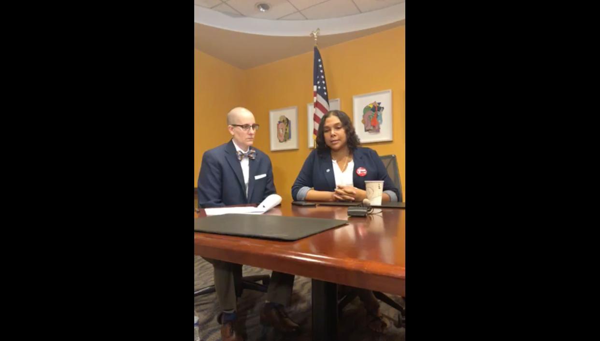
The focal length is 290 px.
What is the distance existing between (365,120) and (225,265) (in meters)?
2.61

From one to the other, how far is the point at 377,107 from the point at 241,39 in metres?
1.71

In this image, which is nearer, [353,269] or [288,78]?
[353,269]

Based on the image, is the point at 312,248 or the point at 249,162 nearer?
the point at 312,248

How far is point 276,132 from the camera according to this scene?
3896mm

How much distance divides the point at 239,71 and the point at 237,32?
934mm

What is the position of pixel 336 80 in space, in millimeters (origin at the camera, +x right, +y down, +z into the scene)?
(448, -1093, 3498)

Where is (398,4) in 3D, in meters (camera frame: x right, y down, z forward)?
(1.01, -1.69, 2.94)

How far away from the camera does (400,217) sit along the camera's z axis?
95 cm

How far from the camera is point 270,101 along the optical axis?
13.0 ft

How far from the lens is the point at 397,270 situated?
42cm

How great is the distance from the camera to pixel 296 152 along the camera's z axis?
378cm

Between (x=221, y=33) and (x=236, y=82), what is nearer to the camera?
(x=221, y=33)

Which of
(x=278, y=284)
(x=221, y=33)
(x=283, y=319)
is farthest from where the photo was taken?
(x=221, y=33)

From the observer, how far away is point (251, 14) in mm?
3070

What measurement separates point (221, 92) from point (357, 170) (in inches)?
103

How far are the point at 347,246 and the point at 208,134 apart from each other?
3.33 m

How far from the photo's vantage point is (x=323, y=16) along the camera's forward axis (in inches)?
124

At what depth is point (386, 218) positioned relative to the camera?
3.03 feet

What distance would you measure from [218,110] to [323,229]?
11.1ft

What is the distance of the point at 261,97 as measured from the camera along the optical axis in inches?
159

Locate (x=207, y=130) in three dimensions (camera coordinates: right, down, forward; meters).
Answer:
(-1.15, -0.49, 3.57)

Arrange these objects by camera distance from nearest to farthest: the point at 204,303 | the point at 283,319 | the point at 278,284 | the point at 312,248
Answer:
1. the point at 312,248
2. the point at 278,284
3. the point at 283,319
4. the point at 204,303
